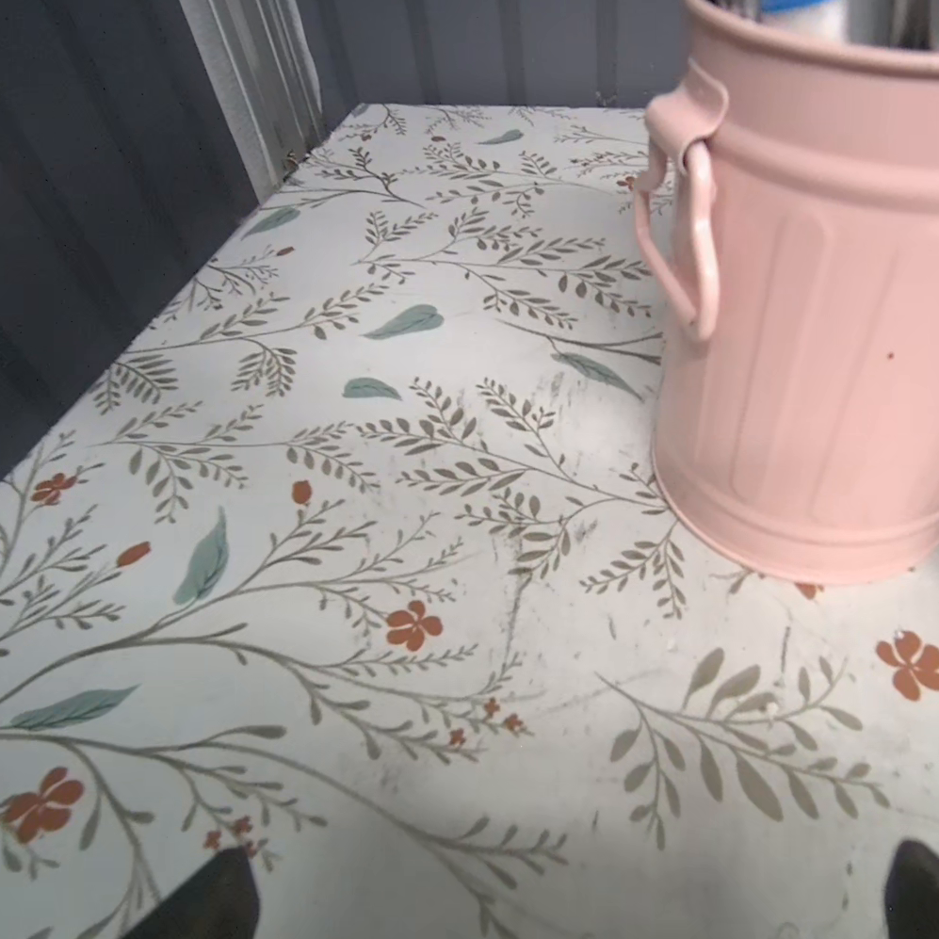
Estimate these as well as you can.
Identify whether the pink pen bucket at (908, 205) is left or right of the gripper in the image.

Easy: right.

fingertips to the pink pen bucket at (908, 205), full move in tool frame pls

You'd move 5.4 cm to the right, 8.4 cm up and 4.8 cm forward.

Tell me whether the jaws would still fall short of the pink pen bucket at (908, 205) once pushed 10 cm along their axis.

no

